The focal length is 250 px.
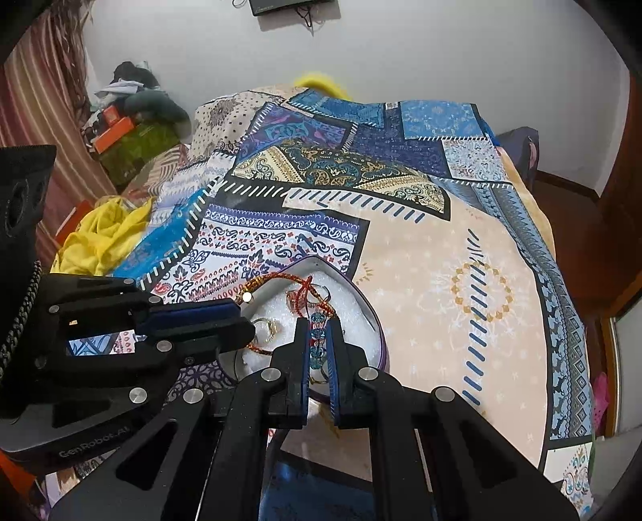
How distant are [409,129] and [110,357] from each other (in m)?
0.616

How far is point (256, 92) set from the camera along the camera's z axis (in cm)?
52.6

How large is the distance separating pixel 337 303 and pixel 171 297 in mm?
152

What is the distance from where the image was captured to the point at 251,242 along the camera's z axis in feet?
0.735

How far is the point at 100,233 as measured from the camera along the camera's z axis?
1.521 ft

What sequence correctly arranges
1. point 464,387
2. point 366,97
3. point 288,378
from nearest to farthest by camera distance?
1. point 288,378
2. point 464,387
3. point 366,97

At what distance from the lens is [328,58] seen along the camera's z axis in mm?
926

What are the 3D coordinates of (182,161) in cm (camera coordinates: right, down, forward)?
(-52.8, -42.0, 84.0)

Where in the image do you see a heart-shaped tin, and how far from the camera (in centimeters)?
(363,298), 14.5 centimeters

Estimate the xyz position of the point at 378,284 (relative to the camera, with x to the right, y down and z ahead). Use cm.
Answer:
(5.0, 1.5, 18.5)

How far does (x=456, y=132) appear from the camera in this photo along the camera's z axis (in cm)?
42.4

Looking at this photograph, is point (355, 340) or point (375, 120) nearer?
point (355, 340)

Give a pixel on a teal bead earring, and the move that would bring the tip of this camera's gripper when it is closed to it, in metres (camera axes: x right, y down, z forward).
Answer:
(317,334), offset (0.002, 0.006, 0.019)

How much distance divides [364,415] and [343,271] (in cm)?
14.2

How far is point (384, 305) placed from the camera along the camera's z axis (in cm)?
17.2

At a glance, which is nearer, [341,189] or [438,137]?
[341,189]

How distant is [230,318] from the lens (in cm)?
12.3

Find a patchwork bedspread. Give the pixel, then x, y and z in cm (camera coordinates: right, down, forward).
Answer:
(421, 248), at (9.1, -1.4, 19.4)

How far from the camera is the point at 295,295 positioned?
0.168 meters

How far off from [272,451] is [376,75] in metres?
1.399
